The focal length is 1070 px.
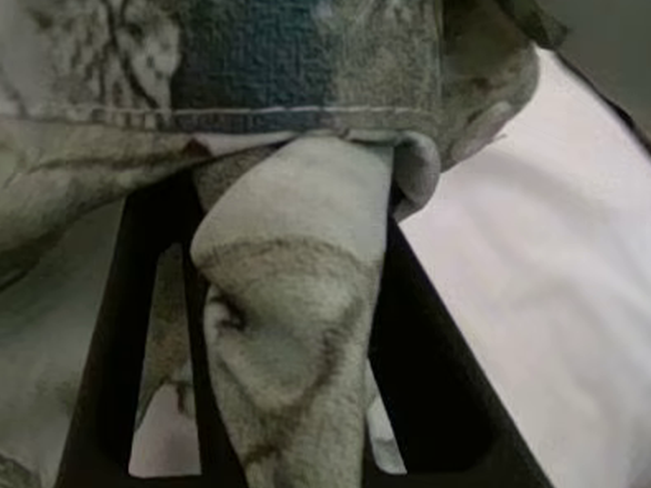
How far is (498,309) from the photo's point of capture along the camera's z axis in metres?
0.569

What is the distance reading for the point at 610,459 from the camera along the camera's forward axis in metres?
0.587

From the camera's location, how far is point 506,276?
1.905 ft

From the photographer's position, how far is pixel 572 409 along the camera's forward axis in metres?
0.576

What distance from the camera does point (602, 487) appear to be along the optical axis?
1.894 feet
